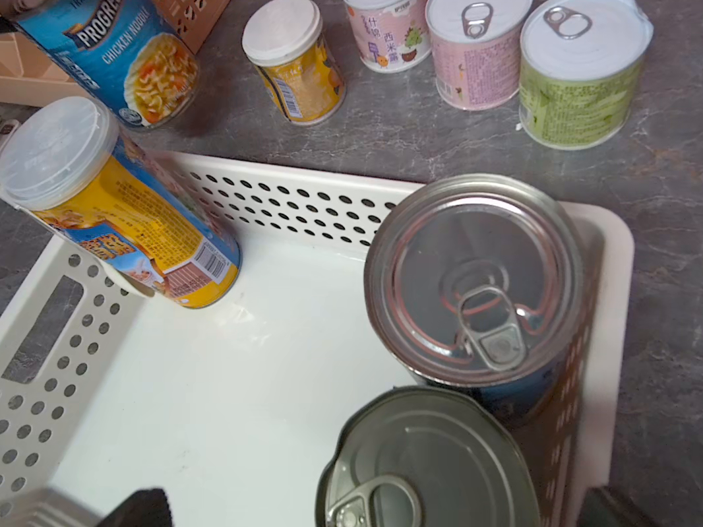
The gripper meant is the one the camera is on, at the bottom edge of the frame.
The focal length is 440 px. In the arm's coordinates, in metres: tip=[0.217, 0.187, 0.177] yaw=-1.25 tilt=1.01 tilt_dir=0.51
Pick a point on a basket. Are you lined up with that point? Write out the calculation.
Basket: at (99, 401)
Going straight down, the gripper lands at: (422, 524)
Offset right in the image ~ -0.255 m
Offset up in the image ~ 0.076 m
Image right, in the arm's axes = (cos(yaw), sin(yaw)) = (cos(-1.25), sin(-1.25)) = (0.315, -0.949)
Image up, in the arm's axes = (-sin(yaw), cos(yaw)) = (0.949, 0.315)
Move = offset right * image right + offset up * image up = -0.255 * (0.315, -0.949) + 0.076 * (0.949, 0.315) = (-0.008, 0.266) m
Goal = tip + move = (0.217, 0.187) + (-0.008, 0.266) = (0.209, 0.453) m
Length of the move = sqrt((-0.008)**2 + 0.266**2) = 0.266 m
Lined up (within 0.02 m)? 0.266 >= 0.02, so no
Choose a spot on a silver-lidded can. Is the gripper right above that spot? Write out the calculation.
Silver-lidded can: at (473, 261)
Going straight down, the gripper lands at: (422, 524)
Offset right in the image ~ 0.026 m
Offset up in the image ~ 0.087 m
Image right, in the arm's axes = (cos(yaw), sin(yaw)) = (cos(-1.25), sin(-1.25)) = (0.315, -0.949)
Image up, in the arm's axes = (-sin(yaw), cos(yaw)) = (0.949, 0.315)
Move = offset right * image right + offset up * image up = 0.026 * (0.315, -0.949) + 0.087 * (0.949, 0.315) = (0.091, 0.003) m
Goal = tip + move = (0.217, 0.187) + (0.091, 0.003) = (0.308, 0.190) m
Length of the move = sqrt(0.091**2 + 0.003**2) = 0.091 m
Lined up (within 0.02 m)? 0.091 >= 0.02, so no
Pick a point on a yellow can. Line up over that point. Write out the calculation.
Yellow can: at (73, 170)
Going straight down, the gripper lands at: (422, 524)
Offset right in the image ~ -0.162 m
Offset up in the image ~ 0.144 m
Image right, in the arm's axes = (cos(yaw), sin(yaw)) = (cos(-1.25), sin(-1.25)) = (0.315, -0.949)
Image up, in the arm's axes = (-sin(yaw), cos(yaw)) = (0.949, 0.315)
Move = offset right * image right + offset up * image up = -0.162 * (0.315, -0.949) + 0.144 * (0.949, 0.315) = (0.086, 0.199) m
Goal = tip + move = (0.217, 0.187) + (0.086, 0.199) = (0.303, 0.386) m
Length of the move = sqrt(0.086**2 + 0.199**2) = 0.217 m
Lined up already (within 0.02 m)? 0.217 >= 0.02, so no
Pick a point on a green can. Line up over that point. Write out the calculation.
Green can: at (587, 33)
Going straight down, the gripper lands at: (422, 524)
Offset right in the image ~ 0.111 m
Offset up in the image ~ 0.254 m
Image right, in the arm's axes = (cos(yaw), sin(yaw)) = (cos(-1.25), sin(-1.25)) = (0.315, -0.949)
Image up, in the arm's axes = (-sin(yaw), cos(yaw)) = (0.949, 0.315)
Move = offset right * image right + offset up * image up = 0.111 * (0.315, -0.949) + 0.254 * (0.949, 0.315) = (0.276, -0.025) m
Goal = tip + move = (0.217, 0.187) + (0.276, -0.025) = (0.493, 0.162) m
Length of the move = sqrt(0.276**2 + (-0.025)**2) = 0.277 m
Lined up already (within 0.02 m)? 0.277 >= 0.02, so no
